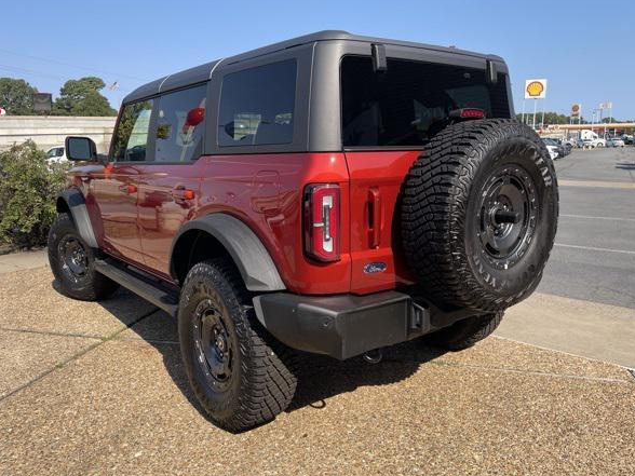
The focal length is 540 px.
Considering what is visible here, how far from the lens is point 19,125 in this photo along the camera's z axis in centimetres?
4374

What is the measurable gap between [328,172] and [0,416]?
2.42m

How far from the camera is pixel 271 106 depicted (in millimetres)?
2807

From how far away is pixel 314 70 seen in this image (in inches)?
101

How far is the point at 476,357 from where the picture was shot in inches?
153

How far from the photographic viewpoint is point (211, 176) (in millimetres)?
3060

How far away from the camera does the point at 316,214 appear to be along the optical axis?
2.41 m

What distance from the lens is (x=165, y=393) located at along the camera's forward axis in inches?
133

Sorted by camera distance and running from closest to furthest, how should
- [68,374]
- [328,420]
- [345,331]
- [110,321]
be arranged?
1. [345,331]
2. [328,420]
3. [68,374]
4. [110,321]

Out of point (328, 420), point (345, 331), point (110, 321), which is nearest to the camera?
point (345, 331)

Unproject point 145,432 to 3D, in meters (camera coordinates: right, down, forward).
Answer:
(-0.94, 1.06, 2.92)

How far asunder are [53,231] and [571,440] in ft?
16.3

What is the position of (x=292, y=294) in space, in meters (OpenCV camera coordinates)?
(-0.12, 0.27, 2.60)

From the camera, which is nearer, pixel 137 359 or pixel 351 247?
pixel 351 247

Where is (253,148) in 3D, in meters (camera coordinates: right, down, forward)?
(-0.34, -0.48, 2.85)

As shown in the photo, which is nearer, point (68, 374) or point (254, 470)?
point (254, 470)

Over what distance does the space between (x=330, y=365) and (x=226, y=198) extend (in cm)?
153

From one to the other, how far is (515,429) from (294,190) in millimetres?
1767

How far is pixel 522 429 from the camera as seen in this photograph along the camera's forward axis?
9.53 ft

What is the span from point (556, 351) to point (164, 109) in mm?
3380

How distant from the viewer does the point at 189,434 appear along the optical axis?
290cm

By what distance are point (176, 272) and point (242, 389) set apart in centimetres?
104
